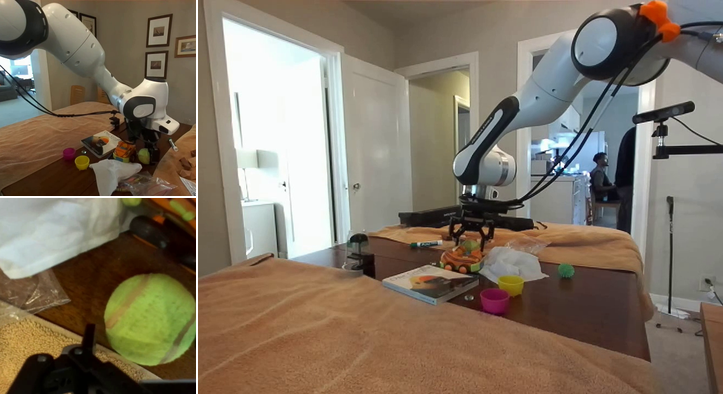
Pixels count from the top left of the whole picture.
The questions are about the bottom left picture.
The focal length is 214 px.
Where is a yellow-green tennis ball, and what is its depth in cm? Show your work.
Position in the image: (151, 319)
Opposite edges: (144, 274), (158, 364)
Size in pixels = sqrt((158 - 144)^2 + (364 - 274)^2) = 91 px
Actual size ≈ 6.3 cm
Depth = focal length * actual size / size in pixels = 214 * 6.3 / 91 = 14.8 cm
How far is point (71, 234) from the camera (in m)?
0.123
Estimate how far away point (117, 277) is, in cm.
16.8
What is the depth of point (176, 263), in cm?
17.1
